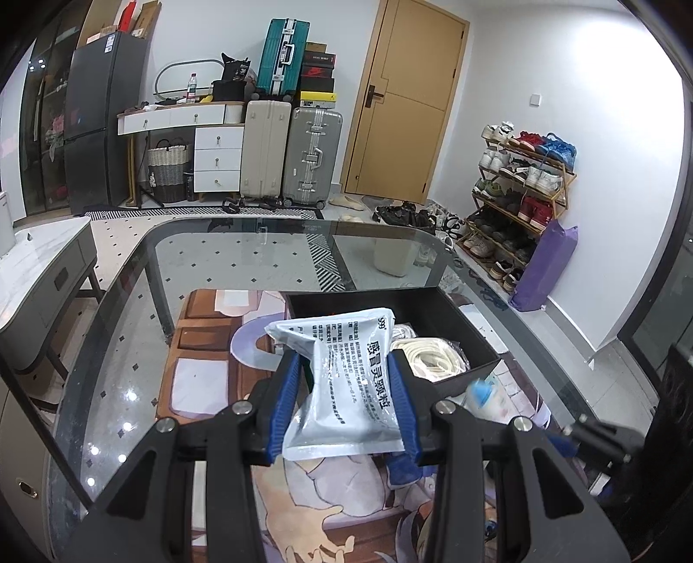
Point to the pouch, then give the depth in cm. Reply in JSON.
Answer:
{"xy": [347, 381], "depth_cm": 12.3}

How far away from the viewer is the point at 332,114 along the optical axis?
149.6 cm

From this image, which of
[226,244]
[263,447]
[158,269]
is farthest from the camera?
[226,244]

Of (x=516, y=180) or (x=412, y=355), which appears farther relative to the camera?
(x=516, y=180)

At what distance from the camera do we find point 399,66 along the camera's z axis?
1.70 meters

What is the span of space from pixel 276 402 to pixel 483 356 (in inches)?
8.67

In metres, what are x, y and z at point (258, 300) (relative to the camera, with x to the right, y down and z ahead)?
(-0.112, 0.016, 0.330)

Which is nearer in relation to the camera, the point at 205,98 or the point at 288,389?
the point at 288,389

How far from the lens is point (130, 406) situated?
0.17 m

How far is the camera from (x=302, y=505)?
148mm

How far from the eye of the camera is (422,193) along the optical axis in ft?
8.47

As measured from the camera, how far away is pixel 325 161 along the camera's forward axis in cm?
169.4

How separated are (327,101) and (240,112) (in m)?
0.60

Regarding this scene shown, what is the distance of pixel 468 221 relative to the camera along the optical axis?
178.2 cm

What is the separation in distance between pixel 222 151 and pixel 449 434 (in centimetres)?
192.2

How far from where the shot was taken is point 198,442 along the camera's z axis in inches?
2.45

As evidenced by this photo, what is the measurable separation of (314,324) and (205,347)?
18.4 centimetres

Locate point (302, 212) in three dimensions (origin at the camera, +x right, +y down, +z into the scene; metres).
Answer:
(-0.301, -0.533, 1.813)
